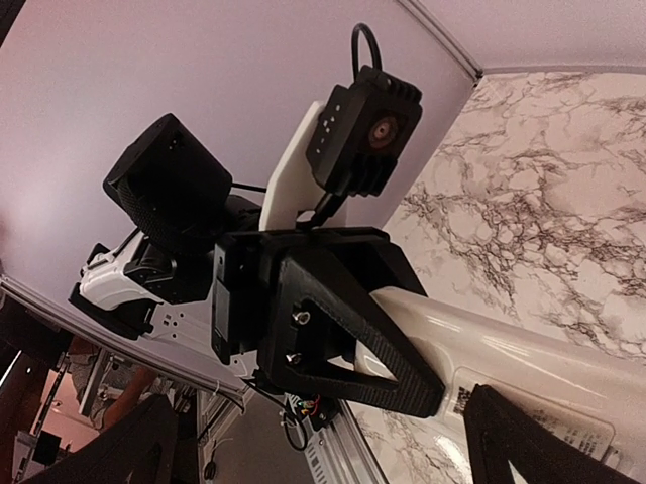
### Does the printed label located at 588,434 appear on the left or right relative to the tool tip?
The answer is right.

